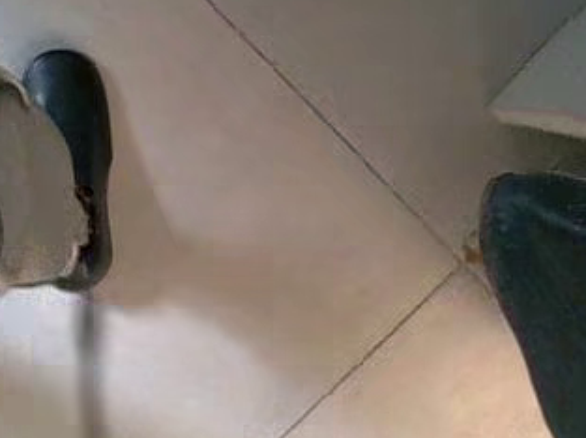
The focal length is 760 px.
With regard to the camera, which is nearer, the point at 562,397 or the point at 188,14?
the point at 562,397

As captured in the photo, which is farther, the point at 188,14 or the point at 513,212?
the point at 188,14

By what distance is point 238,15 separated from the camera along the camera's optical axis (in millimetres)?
588

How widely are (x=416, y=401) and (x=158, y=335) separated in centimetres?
22.9

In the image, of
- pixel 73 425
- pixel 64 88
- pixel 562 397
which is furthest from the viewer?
pixel 73 425

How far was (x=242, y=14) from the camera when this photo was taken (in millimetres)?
588

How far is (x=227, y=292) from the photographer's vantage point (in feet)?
2.098

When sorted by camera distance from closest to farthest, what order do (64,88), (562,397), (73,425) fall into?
(562,397) < (64,88) < (73,425)

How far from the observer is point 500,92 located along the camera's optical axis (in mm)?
633

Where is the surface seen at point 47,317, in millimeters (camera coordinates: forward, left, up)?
(623, 204, -82)

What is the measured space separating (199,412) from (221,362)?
4.9cm

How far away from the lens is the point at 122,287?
2.057 feet

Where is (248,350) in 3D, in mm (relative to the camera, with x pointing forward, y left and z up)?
(655, 39, -111)

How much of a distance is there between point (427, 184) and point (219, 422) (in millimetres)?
268

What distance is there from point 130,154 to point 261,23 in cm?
14.9

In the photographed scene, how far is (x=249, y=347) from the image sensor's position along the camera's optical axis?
654 millimetres

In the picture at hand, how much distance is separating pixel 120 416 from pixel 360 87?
1.122 feet

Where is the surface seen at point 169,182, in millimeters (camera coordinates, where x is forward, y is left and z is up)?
(614, 101, 30)

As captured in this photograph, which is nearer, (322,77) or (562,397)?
(562,397)

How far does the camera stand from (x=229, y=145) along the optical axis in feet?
2.009

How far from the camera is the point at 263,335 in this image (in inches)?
25.72

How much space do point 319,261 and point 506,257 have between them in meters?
0.547

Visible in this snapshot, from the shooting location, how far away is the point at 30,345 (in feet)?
2.055
